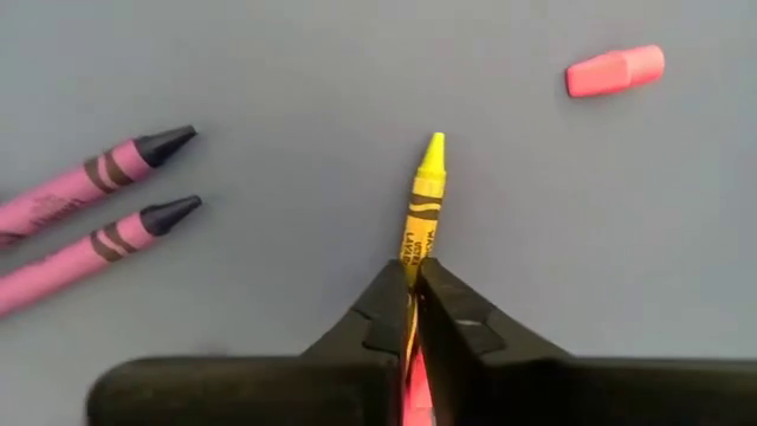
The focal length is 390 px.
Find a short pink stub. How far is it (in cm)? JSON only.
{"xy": [615, 71], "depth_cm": 11.0}
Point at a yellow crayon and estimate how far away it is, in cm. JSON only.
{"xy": [422, 202], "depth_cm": 10.7}
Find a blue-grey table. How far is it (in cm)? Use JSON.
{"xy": [296, 71], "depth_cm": 9.9}
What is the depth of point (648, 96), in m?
0.12
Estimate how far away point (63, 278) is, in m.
0.09
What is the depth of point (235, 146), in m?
0.10
